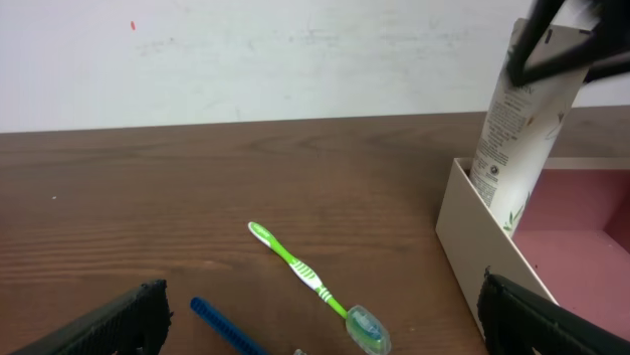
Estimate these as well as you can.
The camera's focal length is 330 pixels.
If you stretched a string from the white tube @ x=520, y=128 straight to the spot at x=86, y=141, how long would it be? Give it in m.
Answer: 0.607 metres.
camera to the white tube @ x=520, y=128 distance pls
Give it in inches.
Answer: 9.1 inches.
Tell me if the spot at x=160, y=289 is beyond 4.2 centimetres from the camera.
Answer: Yes.
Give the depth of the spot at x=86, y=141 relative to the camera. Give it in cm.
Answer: 53.6 centimetres.
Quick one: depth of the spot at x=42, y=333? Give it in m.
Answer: 0.257 metres.
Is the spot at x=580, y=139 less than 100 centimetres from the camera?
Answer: Yes.
